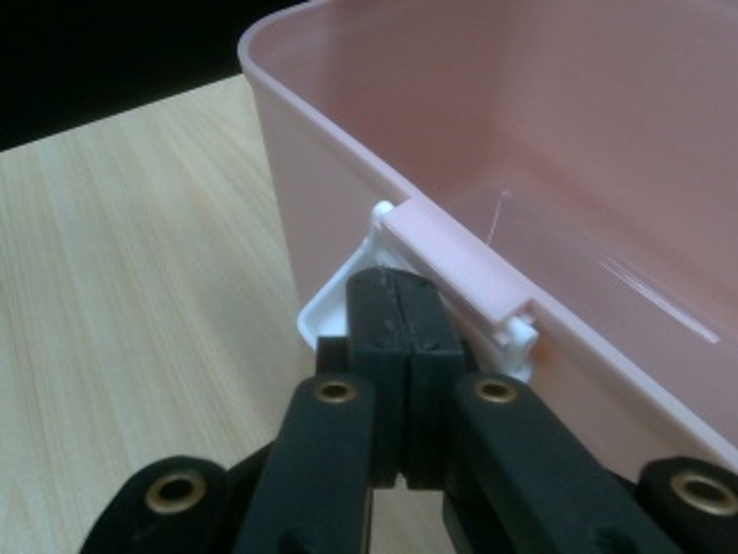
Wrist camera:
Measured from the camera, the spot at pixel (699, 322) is 23.1 centimeters away.
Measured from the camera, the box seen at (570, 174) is 26.5 centimeters away.
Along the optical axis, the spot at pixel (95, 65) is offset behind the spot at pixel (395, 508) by 18.1 centimeters.
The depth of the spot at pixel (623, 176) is 24.5 centimeters.
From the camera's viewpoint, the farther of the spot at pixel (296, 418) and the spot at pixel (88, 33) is the spot at pixel (88, 33).
